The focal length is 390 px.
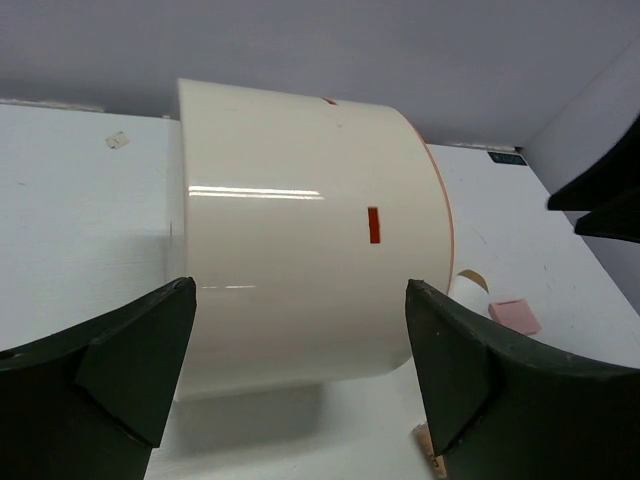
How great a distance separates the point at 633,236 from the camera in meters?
0.307

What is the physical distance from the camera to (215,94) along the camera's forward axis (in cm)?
24.6

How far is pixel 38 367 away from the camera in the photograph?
0.066 metres

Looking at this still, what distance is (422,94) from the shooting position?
0.694 m

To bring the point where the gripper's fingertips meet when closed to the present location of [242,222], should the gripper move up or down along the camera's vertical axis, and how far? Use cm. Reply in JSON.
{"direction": "up", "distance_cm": 2.8}

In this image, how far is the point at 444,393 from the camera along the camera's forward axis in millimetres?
105

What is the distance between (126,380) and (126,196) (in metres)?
0.419

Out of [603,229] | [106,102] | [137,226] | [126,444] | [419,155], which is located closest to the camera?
[126,444]

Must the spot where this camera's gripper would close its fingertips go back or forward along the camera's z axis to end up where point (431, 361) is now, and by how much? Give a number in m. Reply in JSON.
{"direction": "back", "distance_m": 0.034}

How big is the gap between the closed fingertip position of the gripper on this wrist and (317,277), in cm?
7.4

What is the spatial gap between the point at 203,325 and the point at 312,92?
19.93 inches

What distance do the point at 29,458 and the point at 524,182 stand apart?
915 mm

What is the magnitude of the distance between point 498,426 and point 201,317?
16.1 centimetres

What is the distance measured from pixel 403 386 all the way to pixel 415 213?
278mm

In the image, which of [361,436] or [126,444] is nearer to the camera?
[126,444]

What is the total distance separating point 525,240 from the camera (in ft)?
2.296

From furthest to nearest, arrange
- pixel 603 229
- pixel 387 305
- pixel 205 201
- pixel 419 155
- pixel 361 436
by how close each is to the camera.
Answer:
pixel 361 436 > pixel 603 229 > pixel 419 155 > pixel 387 305 > pixel 205 201

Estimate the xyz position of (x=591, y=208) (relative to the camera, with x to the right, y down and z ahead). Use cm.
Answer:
(25.2, -3.2, 35.1)

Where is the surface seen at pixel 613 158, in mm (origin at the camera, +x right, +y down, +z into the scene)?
(262, -74, 337)

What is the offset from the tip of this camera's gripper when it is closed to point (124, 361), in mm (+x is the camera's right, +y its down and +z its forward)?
(-40, 12, -55)

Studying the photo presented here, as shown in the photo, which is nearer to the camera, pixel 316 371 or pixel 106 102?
pixel 316 371

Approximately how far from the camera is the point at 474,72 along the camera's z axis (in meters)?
0.683

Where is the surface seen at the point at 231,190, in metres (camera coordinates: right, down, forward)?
(-0.043, -0.028, 0.208)

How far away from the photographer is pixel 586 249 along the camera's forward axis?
2.480 feet

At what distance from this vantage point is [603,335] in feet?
2.057

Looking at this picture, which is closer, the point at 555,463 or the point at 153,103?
the point at 555,463

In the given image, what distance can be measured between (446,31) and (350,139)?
1.519ft
